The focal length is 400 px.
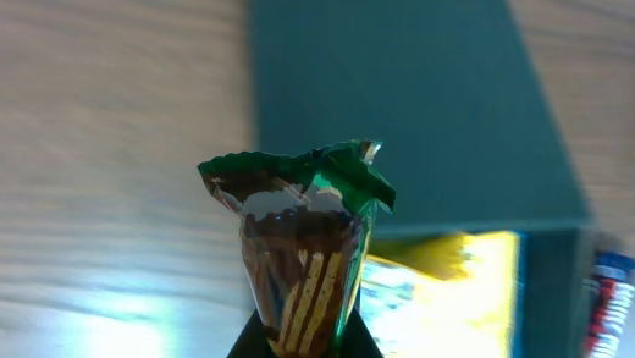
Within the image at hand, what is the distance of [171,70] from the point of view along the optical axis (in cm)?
26.2

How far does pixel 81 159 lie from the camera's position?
25.1 cm

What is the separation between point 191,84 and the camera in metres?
0.265

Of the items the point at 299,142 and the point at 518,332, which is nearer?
the point at 299,142

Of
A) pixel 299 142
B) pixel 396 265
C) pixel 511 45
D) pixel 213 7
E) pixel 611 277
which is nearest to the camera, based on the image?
pixel 299 142

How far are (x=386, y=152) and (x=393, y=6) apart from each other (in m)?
0.118

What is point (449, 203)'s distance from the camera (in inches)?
8.97

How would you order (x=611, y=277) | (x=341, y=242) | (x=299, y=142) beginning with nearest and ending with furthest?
1. (x=341, y=242)
2. (x=299, y=142)
3. (x=611, y=277)

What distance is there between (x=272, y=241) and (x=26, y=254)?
0.255 meters

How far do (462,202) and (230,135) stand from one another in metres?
0.155

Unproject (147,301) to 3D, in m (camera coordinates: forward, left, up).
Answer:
(0.263, 0.116, -0.083)

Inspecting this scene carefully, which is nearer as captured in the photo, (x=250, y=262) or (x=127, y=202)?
(x=250, y=262)

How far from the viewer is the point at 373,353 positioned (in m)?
0.069

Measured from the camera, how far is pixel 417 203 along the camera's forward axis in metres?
0.223

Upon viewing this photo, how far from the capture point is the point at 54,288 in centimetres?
24.9

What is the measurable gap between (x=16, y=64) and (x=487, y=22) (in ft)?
1.055

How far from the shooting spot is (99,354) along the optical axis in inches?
10.13

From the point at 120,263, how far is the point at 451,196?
0.707 feet

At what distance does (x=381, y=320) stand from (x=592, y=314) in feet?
0.661

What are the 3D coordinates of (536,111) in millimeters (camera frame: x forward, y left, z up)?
(269, -145, 45)

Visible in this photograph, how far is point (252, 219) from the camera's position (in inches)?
2.76

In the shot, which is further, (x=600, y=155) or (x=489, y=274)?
(x=600, y=155)

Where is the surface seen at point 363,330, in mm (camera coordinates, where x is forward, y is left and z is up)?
(79, -9, -30)
